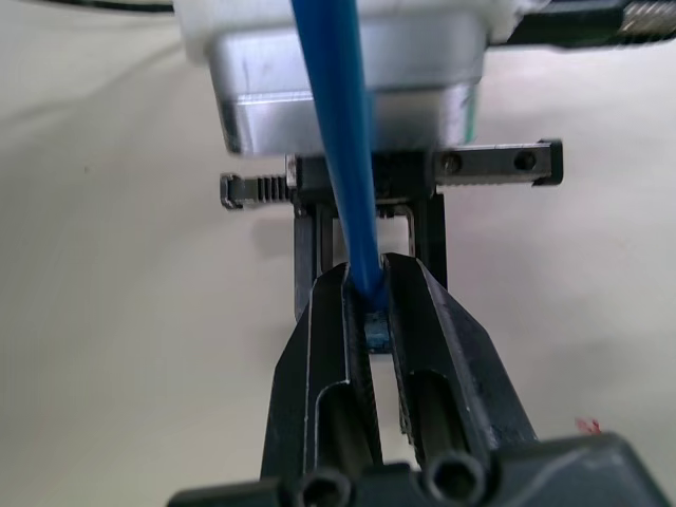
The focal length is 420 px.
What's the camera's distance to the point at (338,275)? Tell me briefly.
91 mm from the camera.
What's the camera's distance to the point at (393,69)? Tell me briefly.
69 mm from the camera.
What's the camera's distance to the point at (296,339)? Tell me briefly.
74 mm from the camera.
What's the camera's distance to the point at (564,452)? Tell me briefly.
49 mm from the camera.
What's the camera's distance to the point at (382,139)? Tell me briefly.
75 mm from the camera.
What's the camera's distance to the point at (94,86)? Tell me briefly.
218 mm from the camera.
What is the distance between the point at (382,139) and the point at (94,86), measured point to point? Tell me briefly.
Close to 208 mm.
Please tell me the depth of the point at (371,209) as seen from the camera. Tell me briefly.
The point at (371,209) sits about 70 mm away.
